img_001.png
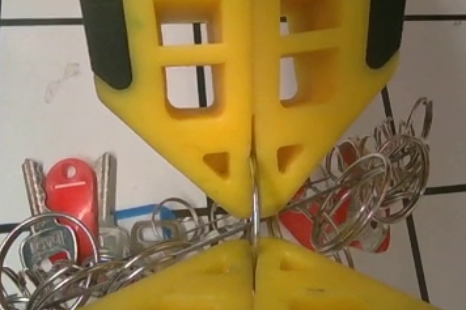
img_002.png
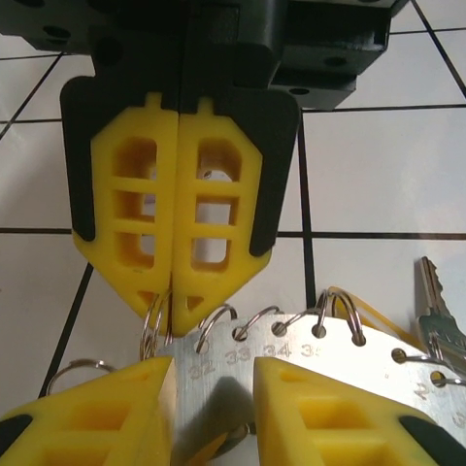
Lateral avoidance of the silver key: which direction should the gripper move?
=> left
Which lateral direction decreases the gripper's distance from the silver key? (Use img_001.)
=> left
